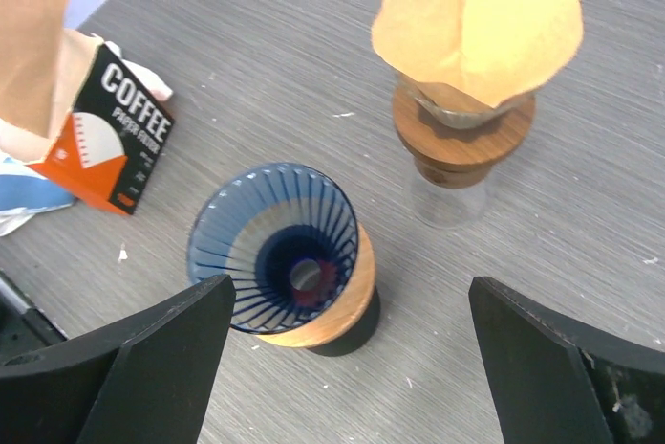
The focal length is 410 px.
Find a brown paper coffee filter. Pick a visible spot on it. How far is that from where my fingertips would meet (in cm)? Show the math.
Where the fingertips would meet: at (348, 285), depth ≈ 14.9 cm
Brown paper coffee filter: at (487, 47), depth ≈ 24.0 cm
Forward = object depth - fingertip depth = 24.0 - 14.9 = 9.1 cm
Right of the fingertips ≈ 7.9 cm
Down from the fingertips ≈ -12.8 cm
Total distance = sqrt(forward^2 + right^2 + down^2) = sqrt(9.1^2 + 7.9^2 + (-12.8)^2) = 17.6 cm
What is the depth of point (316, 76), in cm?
50.0
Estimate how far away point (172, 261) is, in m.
0.445
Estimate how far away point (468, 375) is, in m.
0.367
